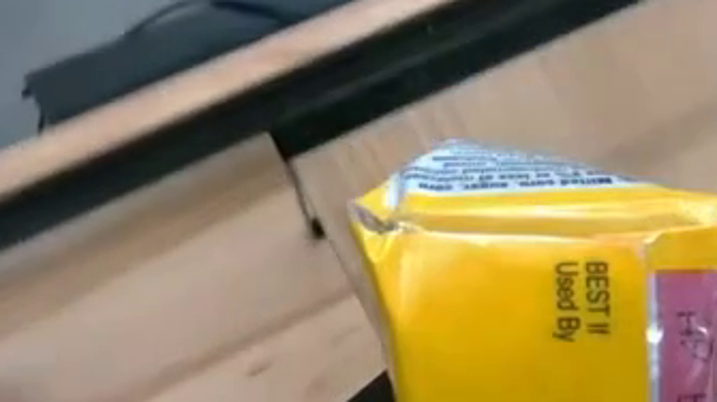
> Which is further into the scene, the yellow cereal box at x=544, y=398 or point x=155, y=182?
point x=155, y=182
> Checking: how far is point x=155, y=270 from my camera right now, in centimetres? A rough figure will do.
36
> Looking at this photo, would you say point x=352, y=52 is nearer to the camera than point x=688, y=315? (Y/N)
N
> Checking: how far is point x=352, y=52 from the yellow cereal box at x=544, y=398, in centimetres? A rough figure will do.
33
